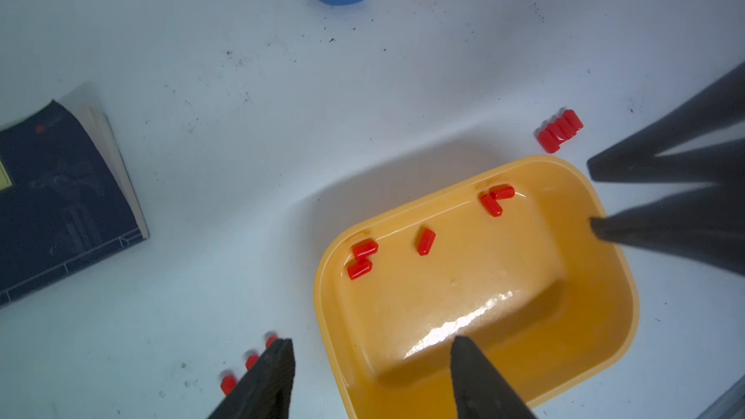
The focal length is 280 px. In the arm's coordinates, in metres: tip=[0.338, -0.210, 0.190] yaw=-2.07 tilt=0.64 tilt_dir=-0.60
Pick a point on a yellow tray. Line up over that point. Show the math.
Yellow tray: at (518, 282)
Going straight down, the gripper lands at: (362, 281)
Offset right in the picture: about 0.157 m
Offset up in the picture: about -0.002 m
Picture right, in the arm's axes = (cos(yaw), sin(yaw)) = (cos(-2.07), sin(-2.07)) = (-0.479, -0.878)
Picture up, in the arm's axes = (-sin(yaw), cos(yaw)) = (0.878, -0.479)
Move = offset right * picture right + offset up * picture up = 0.157 * (-0.479, -0.878) + (-0.002) * (0.878, -0.479) = (-0.077, -0.137) m
Target = tip + move = (0.338, -0.210) + (-0.077, -0.137) = (0.261, -0.347) m
Distance to move = sqrt((-0.077)^2 + (-0.137)^2) = 0.157 m
Lined up before the move (within 0.02 m)? 0.157 >= 0.02, so no
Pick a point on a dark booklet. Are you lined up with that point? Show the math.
Dark booklet: at (62, 216)
Going straight down, the gripper lands at: (362, 281)
Offset right in the picture: about -0.268 m
Offset up in the picture: about 0.058 m
Picture right, in the arm's axes = (cos(yaw), sin(yaw)) = (cos(-2.07), sin(-2.07)) = (-0.479, -0.878)
Picture up, in the arm's axes = (-sin(yaw), cos(yaw)) = (0.878, -0.479)
Move = offset right * picture right + offset up * picture up = -0.268 * (-0.479, -0.878) + 0.058 * (0.878, -0.479) = (0.179, 0.208) m
Target = tip + move = (0.338, -0.210) + (0.179, 0.208) = (0.517, -0.002) m
Distance to move = sqrt(0.179^2 + 0.208^2) = 0.274 m
Lined up (within 0.02 m)? 0.274 >= 0.02, so no
